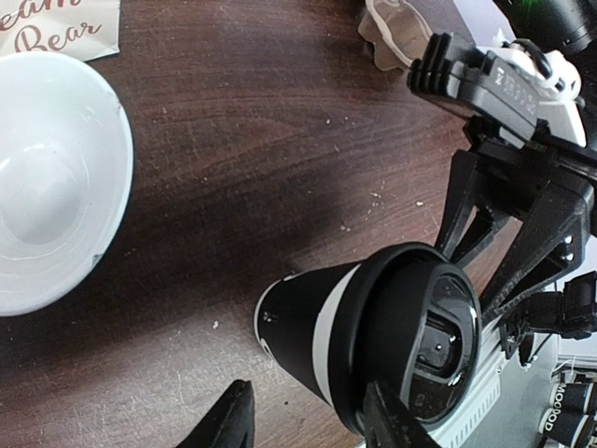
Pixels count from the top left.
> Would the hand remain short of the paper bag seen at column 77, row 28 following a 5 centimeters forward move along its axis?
Yes
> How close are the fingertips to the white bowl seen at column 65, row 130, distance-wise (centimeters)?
16.9 centimeters from the fingertips.
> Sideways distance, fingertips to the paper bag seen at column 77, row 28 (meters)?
Probably 0.140 meters to the left.
